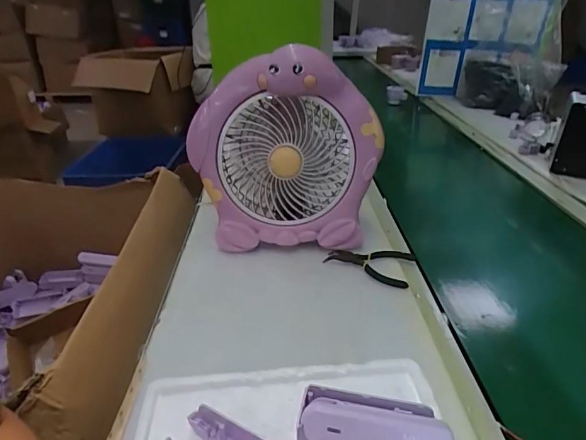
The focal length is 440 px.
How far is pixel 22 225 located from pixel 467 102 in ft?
4.472

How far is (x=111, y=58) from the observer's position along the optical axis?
2.331 m

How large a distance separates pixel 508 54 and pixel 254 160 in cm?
130.7

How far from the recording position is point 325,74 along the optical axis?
0.560 meters

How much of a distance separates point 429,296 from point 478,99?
107.7 cm

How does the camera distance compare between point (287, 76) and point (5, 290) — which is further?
point (5, 290)

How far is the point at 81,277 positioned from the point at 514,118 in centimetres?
127.2

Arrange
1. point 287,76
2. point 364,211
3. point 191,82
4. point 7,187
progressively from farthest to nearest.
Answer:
1. point 191,82
2. point 7,187
3. point 364,211
4. point 287,76

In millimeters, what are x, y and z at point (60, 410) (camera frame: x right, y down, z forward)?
(-236, 193, 442)

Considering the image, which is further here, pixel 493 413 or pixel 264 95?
pixel 264 95

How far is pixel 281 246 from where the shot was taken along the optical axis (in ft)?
2.073

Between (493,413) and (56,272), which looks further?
(56,272)

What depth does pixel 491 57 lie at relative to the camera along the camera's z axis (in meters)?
1.529

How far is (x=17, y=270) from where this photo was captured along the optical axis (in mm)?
1064

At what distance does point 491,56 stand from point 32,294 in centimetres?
158.8

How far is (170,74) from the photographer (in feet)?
7.774

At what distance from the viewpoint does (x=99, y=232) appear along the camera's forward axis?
1.041 meters

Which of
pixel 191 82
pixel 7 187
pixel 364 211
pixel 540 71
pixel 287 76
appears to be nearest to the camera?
pixel 287 76

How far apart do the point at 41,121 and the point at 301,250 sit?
2056 mm

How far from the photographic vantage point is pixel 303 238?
2.055 feet

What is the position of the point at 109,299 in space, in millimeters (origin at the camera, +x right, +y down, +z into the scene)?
(-320, 139, 762)

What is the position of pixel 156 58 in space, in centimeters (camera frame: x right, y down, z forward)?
(-76.1, -89.8, 242.4)

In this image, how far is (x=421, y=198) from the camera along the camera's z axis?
5.236ft
